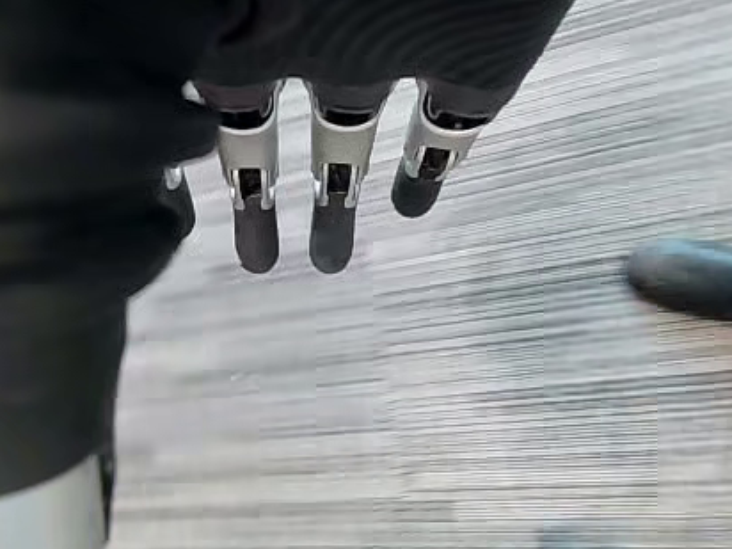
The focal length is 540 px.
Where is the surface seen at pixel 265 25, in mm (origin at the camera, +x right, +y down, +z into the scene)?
(-12, -28, 60)

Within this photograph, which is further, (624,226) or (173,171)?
(624,226)

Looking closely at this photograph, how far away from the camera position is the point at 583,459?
517mm

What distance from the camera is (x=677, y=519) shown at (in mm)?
496

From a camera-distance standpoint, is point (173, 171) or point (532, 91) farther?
point (532, 91)

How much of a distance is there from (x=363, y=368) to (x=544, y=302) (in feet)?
0.627

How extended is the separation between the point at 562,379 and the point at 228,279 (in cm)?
37.2

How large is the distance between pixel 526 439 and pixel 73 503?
20.64 inches

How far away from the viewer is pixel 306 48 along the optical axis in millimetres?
68

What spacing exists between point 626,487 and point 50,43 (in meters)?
0.571

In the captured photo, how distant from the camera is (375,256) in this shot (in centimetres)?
58.3

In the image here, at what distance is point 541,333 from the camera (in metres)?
0.536

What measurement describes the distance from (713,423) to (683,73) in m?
0.313

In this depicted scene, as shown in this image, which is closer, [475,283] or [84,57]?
[84,57]

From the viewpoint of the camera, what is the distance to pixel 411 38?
70 mm

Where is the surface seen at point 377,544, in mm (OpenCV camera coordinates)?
(10, 277, 555)

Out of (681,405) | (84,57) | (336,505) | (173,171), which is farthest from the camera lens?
(336,505)

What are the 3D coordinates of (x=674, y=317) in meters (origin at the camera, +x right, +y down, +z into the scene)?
(0.269, 0.038, 0.510)

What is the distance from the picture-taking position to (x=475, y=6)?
0.219 ft

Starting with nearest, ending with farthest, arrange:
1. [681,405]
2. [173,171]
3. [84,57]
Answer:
[84,57] < [173,171] < [681,405]

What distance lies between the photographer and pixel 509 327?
1.782ft

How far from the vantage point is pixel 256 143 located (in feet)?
0.410

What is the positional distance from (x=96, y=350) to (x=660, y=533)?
56.8 cm
